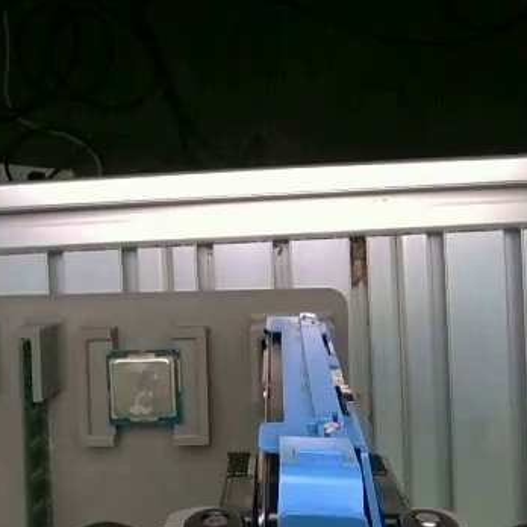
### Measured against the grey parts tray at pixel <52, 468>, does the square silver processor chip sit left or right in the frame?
right

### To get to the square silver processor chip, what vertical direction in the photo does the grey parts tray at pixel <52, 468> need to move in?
up

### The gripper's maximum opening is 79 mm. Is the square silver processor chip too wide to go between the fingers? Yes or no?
no

